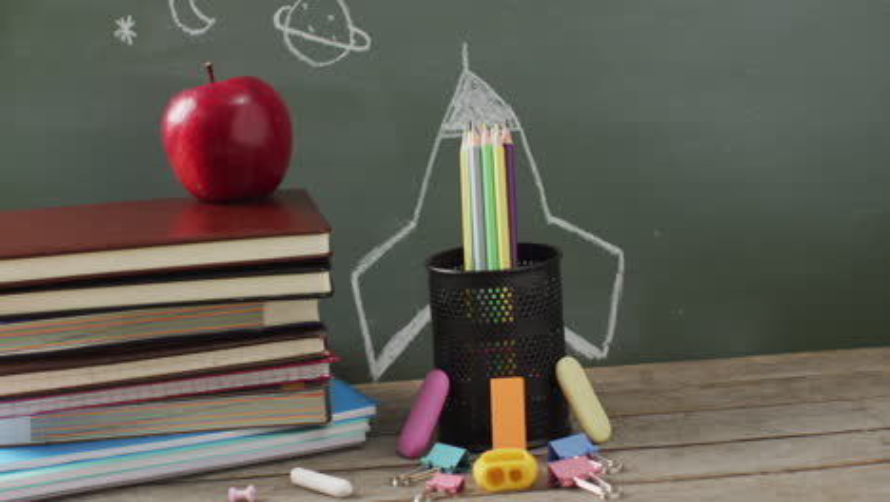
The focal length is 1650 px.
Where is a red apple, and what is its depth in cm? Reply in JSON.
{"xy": [229, 139], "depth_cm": 91.1}
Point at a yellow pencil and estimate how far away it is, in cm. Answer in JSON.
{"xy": [501, 198], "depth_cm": 86.5}
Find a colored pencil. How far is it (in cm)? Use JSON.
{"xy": [489, 202], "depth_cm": 86.6}
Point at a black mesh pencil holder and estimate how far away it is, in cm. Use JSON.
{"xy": [499, 341], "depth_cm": 87.8}
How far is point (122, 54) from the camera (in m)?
0.984
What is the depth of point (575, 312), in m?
1.036
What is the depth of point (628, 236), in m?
1.032
